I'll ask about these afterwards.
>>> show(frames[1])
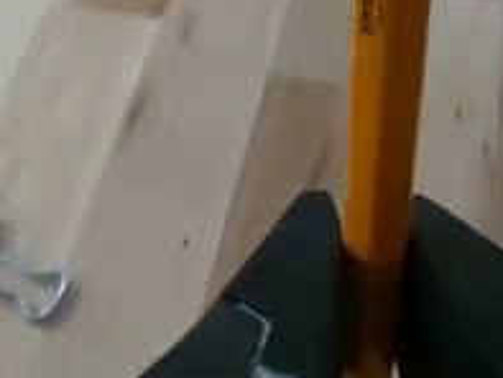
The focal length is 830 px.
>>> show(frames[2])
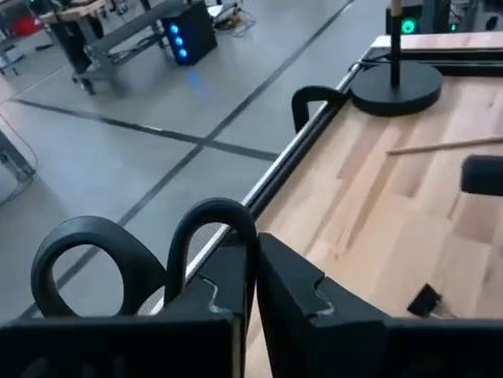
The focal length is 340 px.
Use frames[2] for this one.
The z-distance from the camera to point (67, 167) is one hundred five inches.
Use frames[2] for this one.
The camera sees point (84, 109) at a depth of one hundred thirty-seven inches.
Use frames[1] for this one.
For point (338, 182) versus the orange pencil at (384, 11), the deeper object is point (338, 182).
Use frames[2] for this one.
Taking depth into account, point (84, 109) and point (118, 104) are eighteen inches apart.
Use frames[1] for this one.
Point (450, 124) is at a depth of eleven inches.
